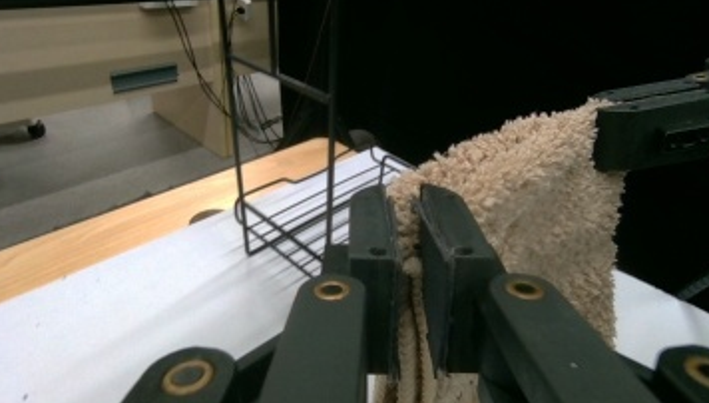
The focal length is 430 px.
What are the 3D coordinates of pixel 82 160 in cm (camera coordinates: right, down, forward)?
(-102.2, -15.4, 162.5)

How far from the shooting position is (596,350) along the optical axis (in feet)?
0.185

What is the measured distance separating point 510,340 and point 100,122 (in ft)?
7.108

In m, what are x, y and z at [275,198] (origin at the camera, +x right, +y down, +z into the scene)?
(-0.089, -0.003, 0.494)

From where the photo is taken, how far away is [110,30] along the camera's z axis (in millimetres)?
1242

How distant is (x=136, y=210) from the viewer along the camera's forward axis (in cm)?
47.9

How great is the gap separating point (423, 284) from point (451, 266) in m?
0.019

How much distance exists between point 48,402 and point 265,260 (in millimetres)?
187

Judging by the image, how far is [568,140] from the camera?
0.144m

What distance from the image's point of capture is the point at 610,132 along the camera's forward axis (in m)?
0.149

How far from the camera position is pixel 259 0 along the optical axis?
4.919 feet

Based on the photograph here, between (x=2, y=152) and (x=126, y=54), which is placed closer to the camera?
(x=126, y=54)

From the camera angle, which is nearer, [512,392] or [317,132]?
[512,392]

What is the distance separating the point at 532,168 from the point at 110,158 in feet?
6.007

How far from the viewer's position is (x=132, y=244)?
43.6cm

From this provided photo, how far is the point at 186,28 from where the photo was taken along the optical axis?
4.532 ft

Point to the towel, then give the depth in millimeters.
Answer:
(524,218), 128 millimeters

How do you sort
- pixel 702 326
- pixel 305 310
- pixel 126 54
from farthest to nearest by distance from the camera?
pixel 126 54, pixel 702 326, pixel 305 310
